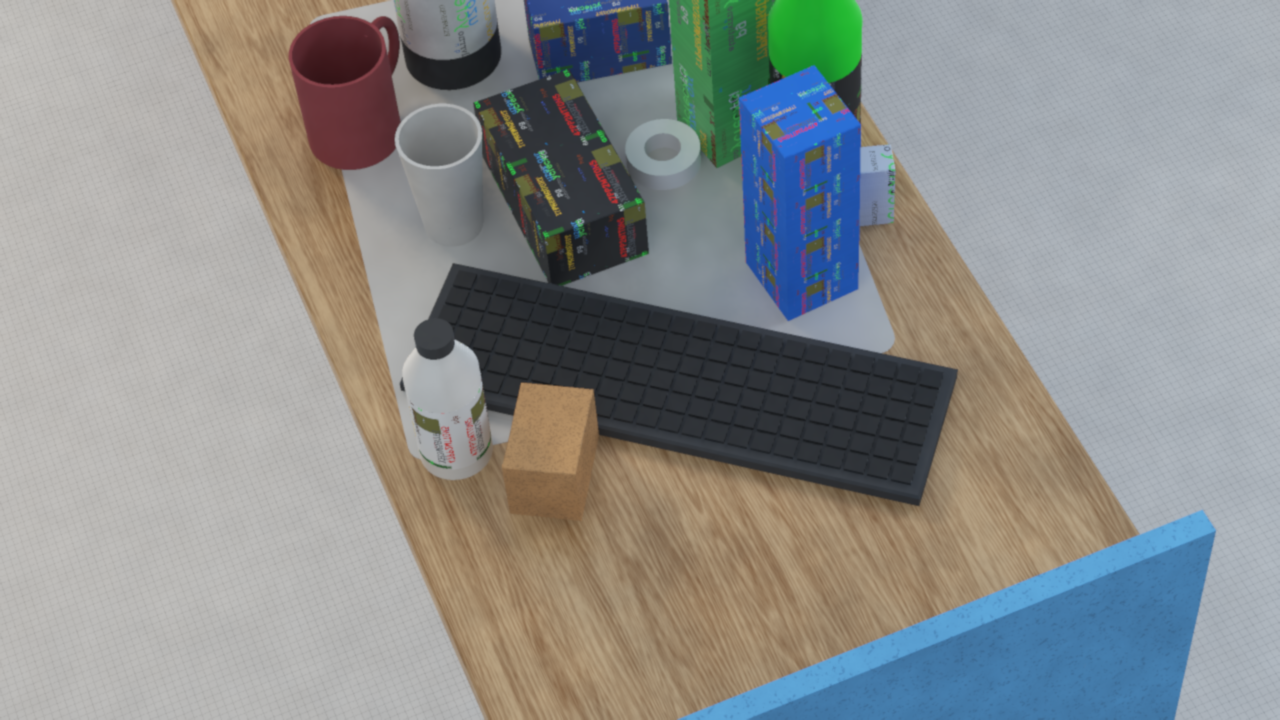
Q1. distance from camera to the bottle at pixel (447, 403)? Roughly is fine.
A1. That's 2.0 meters.

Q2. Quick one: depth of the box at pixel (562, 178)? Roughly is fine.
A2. 2.2 meters or so.

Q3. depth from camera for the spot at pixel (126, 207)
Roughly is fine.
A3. 3.4 meters, roughly.

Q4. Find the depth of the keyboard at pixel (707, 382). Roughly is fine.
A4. 2.1 meters.

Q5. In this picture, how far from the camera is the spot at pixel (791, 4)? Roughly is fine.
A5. Looks like 2.1 meters.

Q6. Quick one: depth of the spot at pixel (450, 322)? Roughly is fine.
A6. About 2.2 meters from the camera.

